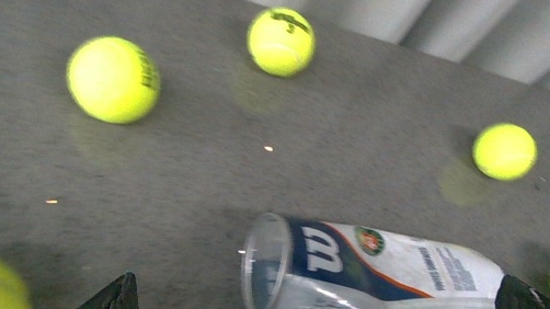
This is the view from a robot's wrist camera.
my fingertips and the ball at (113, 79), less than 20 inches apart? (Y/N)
Y
